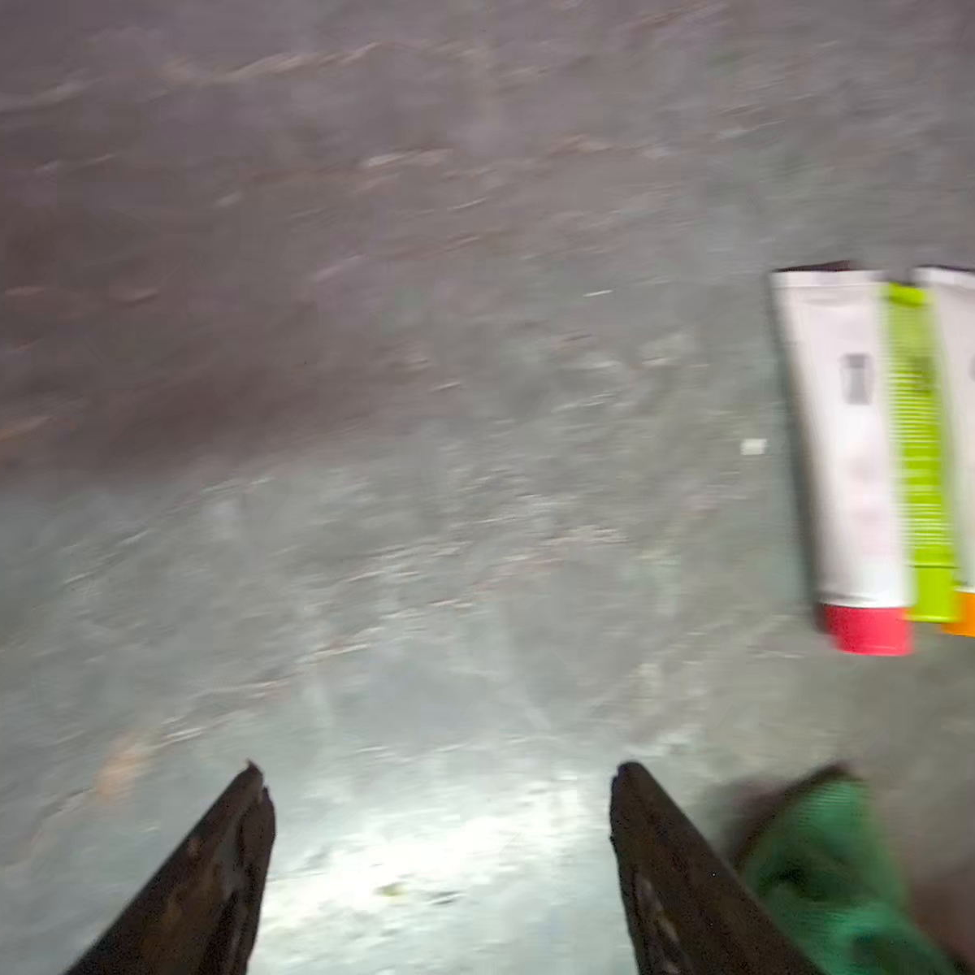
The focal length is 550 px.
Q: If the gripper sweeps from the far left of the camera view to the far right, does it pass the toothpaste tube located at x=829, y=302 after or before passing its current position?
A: After.
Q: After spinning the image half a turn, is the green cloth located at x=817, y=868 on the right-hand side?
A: No.
